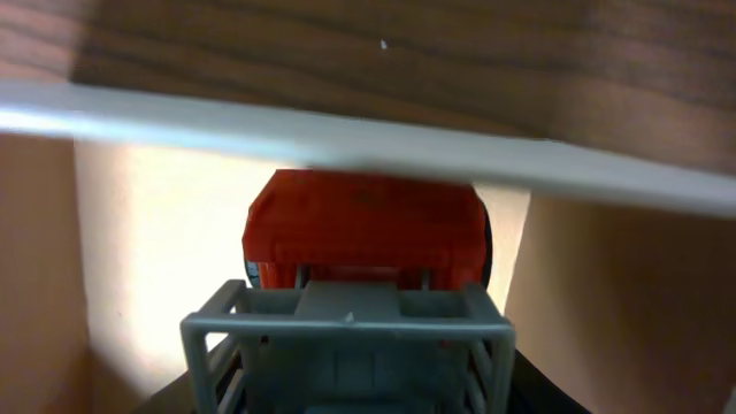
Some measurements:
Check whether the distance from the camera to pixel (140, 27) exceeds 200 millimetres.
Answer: no
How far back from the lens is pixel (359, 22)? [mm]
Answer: Estimated at 132 millimetres.
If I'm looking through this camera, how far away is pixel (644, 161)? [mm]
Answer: I'd say 144 millimetres.
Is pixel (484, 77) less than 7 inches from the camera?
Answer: yes
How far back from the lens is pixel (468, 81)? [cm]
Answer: The camera is 13.7 centimetres from pixel (468, 81).
